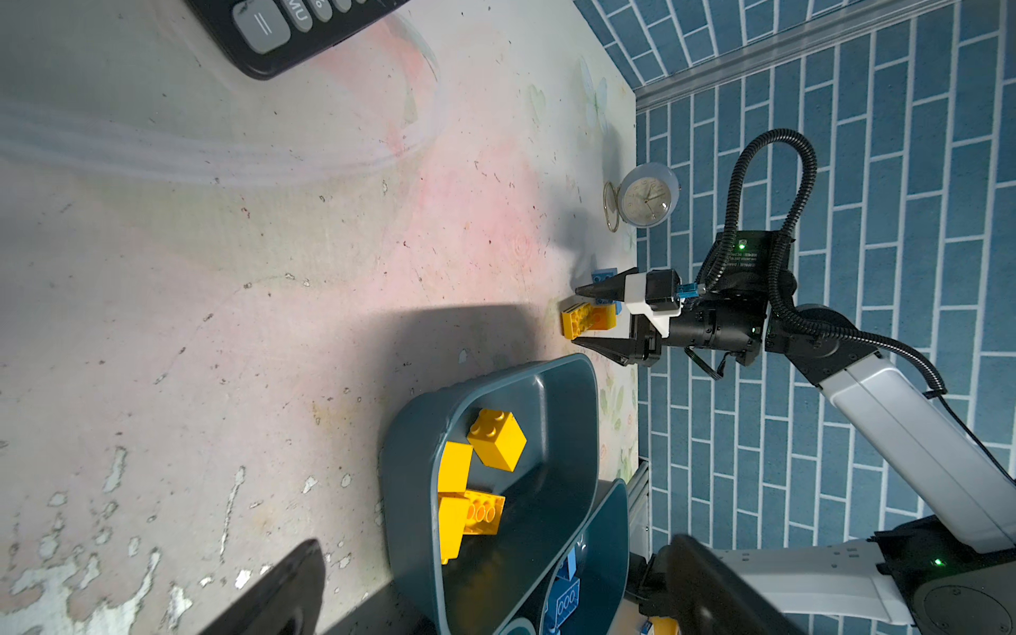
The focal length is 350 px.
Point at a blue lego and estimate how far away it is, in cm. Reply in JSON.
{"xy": [562, 602], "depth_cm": 43.3}
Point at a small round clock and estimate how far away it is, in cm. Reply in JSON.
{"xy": [643, 201], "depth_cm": 56.1}
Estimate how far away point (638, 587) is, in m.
0.495
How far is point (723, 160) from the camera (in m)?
0.688
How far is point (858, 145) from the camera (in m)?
0.578
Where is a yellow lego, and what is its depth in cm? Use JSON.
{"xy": [495, 437], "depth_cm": 29.7}
